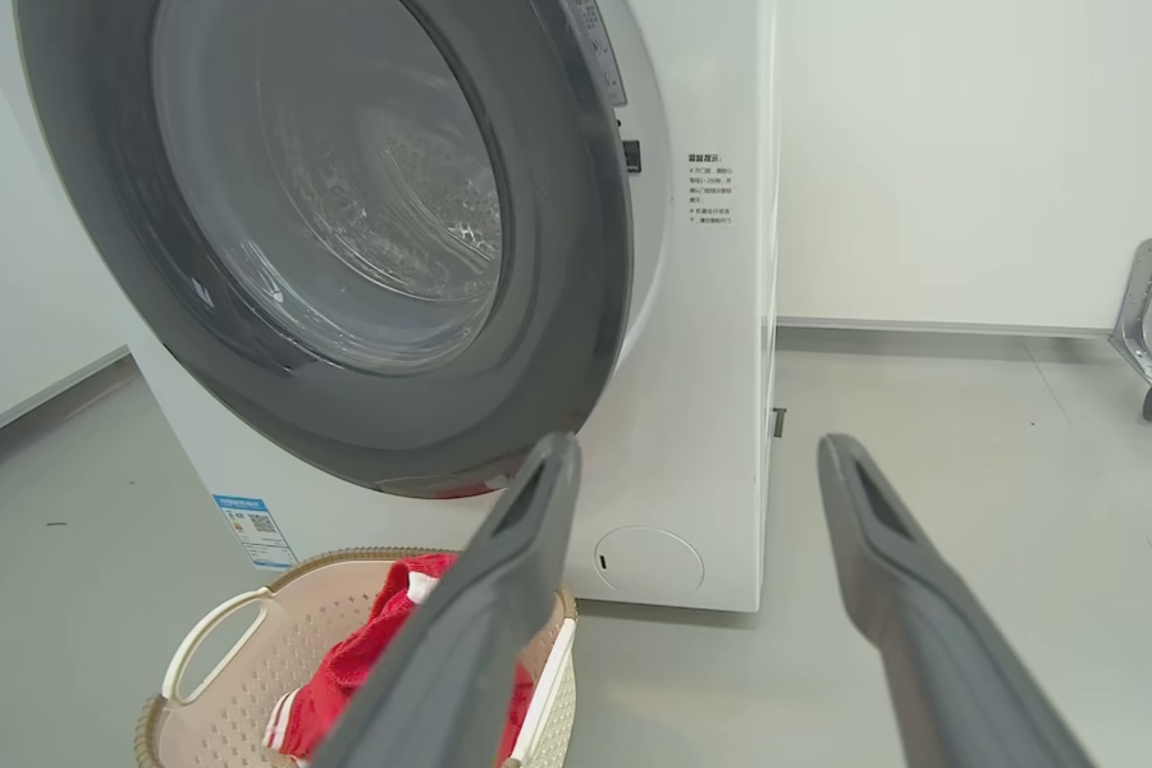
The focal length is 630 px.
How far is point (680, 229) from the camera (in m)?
0.412
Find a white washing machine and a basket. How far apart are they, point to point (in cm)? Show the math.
White washing machine: at (410, 137), depth ≈ 45.0 cm
Basket: at (205, 758), depth ≈ 43.4 cm
Difference in the image plane ≈ 46.5 cm
Depth difference = 45.0 - 43.4 = 1.6 cm
Distance = sqrt(difference in the image plane^2 + depth difference^2) = sqrt(46.5^2 + 1.6^2) = 46.5 cm
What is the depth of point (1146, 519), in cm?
72.8
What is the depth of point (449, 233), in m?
0.483
